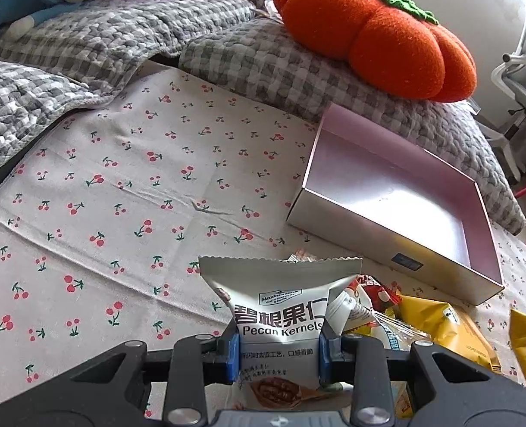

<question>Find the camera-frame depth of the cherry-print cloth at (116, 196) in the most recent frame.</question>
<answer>Its depth is about 25.7cm.</answer>
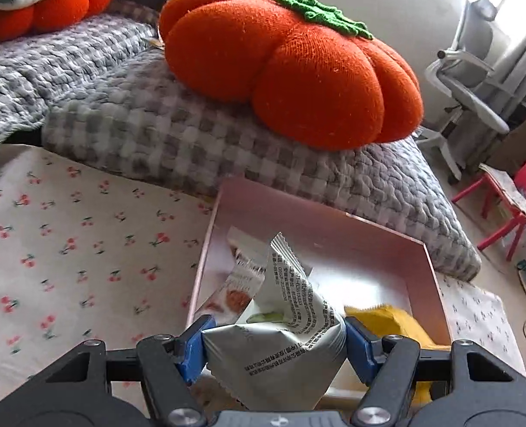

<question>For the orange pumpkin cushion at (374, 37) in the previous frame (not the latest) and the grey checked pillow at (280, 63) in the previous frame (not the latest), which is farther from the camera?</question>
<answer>My answer is the grey checked pillow.</answer>
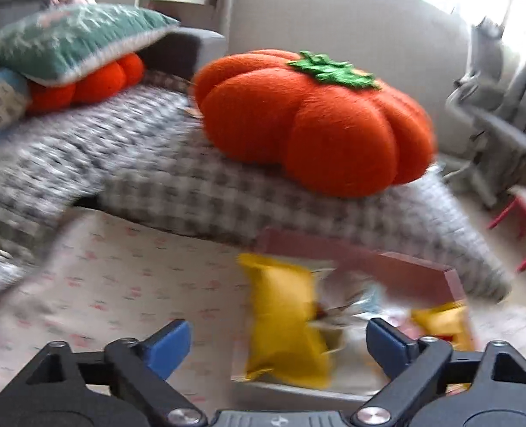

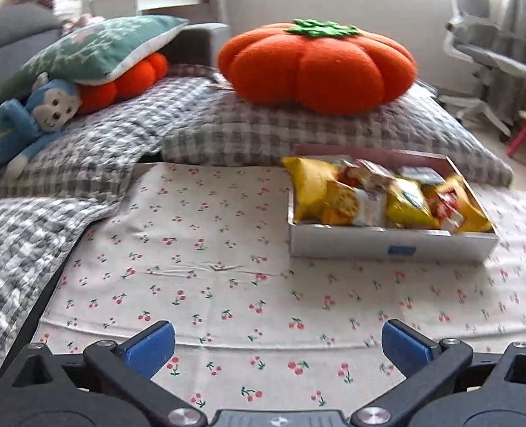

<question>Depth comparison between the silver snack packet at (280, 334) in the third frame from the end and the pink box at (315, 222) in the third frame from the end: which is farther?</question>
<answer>I'd go with the pink box.</answer>
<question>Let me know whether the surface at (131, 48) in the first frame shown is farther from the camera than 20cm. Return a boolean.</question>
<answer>true</answer>
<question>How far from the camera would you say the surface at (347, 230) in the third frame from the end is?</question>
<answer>I'd say 32.9cm.</answer>
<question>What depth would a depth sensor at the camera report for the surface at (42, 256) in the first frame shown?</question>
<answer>20.1cm.</answer>
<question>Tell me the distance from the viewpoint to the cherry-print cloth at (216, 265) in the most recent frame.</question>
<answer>Its depth is about 33.2cm.</answer>
